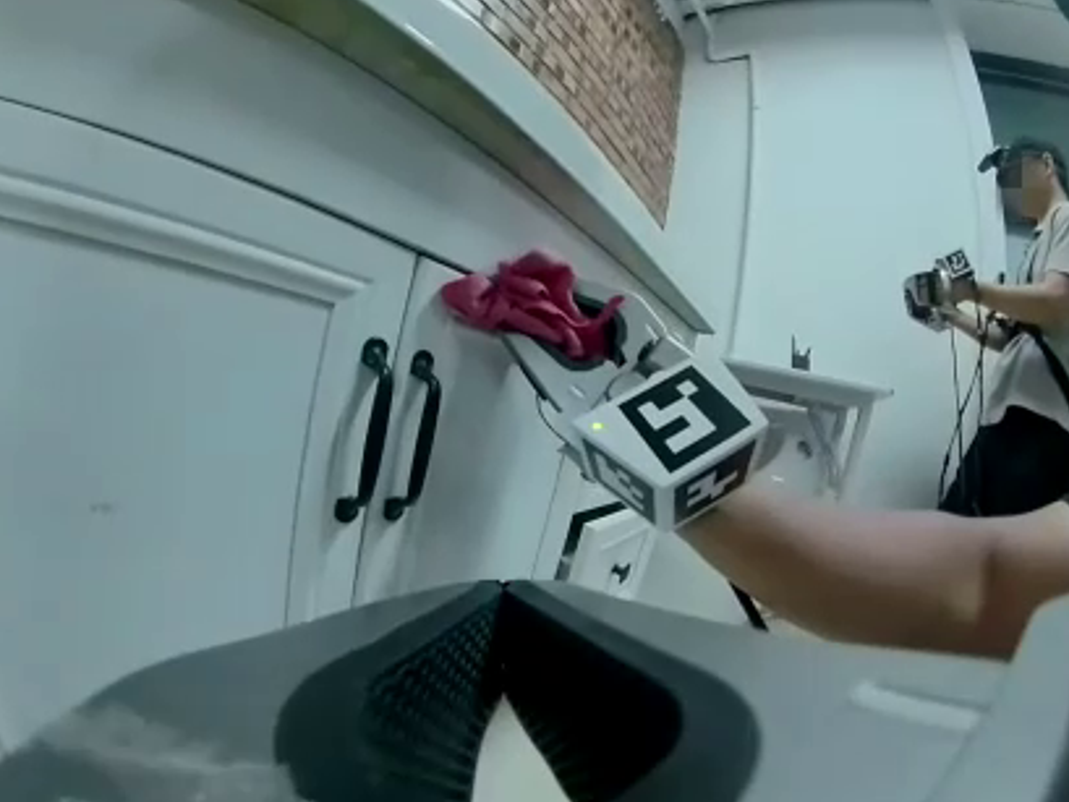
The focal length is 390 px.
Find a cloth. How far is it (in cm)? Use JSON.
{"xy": [526, 299], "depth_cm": 27.2}
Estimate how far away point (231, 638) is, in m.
0.198
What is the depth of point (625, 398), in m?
0.216
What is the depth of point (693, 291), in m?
0.559
